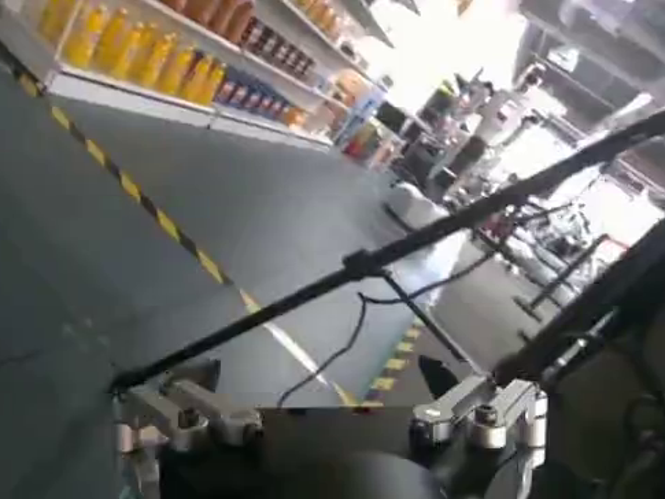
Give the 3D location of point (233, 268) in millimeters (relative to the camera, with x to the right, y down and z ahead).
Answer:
(-305, 57, 1382)

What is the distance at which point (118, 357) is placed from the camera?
2.642 feet

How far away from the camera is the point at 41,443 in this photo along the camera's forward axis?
1.935ft

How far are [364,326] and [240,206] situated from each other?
0.711 m

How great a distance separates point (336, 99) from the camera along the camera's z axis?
3659 millimetres

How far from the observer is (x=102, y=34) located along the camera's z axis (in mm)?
1669

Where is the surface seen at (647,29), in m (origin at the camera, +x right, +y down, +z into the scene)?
(3.284, -2.292, 4.979)

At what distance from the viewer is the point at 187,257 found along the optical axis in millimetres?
1257

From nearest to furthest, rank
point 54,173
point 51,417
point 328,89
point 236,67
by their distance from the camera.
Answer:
1. point 51,417
2. point 54,173
3. point 236,67
4. point 328,89

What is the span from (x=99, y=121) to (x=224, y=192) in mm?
534

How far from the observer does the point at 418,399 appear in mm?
1462

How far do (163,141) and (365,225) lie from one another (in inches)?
58.93

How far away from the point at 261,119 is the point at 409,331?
164.1cm

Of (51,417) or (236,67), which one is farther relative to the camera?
(236,67)

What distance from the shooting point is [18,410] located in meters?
0.604

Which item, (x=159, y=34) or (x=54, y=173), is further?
(x=159, y=34)

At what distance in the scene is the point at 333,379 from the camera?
1.228m

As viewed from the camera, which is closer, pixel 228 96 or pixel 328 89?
pixel 228 96

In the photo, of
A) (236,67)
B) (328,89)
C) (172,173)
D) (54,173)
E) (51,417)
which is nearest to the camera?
(51,417)

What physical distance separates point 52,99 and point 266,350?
1222 millimetres

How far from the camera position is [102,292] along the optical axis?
35.91 inches

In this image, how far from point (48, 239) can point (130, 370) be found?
37.3 cm

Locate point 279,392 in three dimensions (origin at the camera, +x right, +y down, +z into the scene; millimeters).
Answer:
(-123, 327, 1025)
